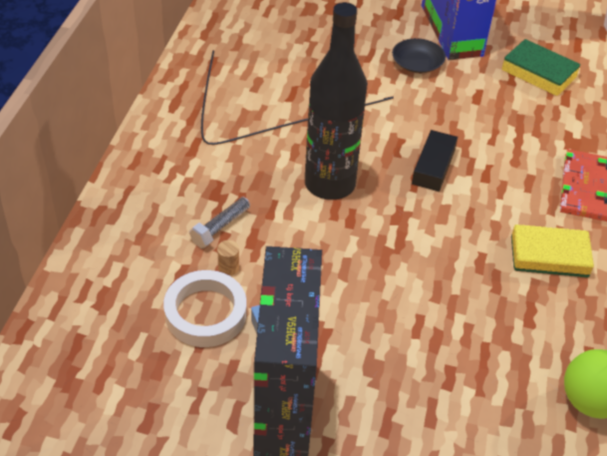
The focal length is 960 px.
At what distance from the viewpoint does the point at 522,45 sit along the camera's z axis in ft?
5.256

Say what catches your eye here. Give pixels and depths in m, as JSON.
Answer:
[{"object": "sponge", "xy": [551, 250], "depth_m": 1.303}, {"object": "box", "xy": [286, 358], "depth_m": 0.938}]

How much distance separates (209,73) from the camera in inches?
61.45

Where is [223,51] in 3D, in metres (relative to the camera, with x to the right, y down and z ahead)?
(-0.134, -0.297, 1.607)

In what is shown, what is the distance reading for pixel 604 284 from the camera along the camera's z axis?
1300 mm

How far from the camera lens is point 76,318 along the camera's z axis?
1.223 metres

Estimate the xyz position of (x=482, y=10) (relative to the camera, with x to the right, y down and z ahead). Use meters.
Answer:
(0.286, -0.348, 1.548)

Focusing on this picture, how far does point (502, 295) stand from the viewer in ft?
4.198

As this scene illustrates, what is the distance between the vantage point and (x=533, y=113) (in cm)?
152.9

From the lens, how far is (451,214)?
1.375m

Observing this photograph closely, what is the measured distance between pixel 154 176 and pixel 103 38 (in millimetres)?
212

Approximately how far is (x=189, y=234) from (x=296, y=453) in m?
0.375

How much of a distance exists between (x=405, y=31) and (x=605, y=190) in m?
0.462

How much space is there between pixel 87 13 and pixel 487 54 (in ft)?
2.301

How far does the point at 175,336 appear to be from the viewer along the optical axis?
1.209 metres
